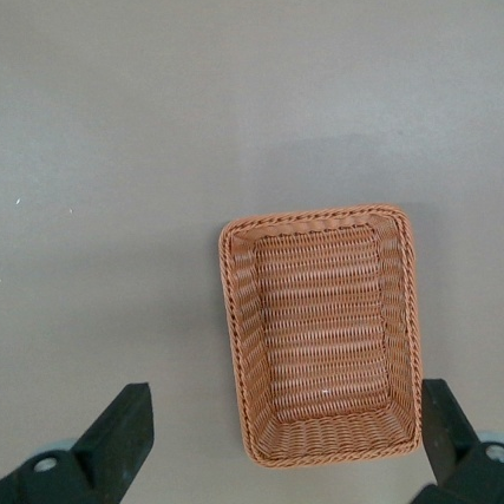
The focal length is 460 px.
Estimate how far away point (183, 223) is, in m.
0.628
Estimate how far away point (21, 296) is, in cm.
64.0
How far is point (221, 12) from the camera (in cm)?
59.6
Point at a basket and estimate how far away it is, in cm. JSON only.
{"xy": [319, 282], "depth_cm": 63.1}
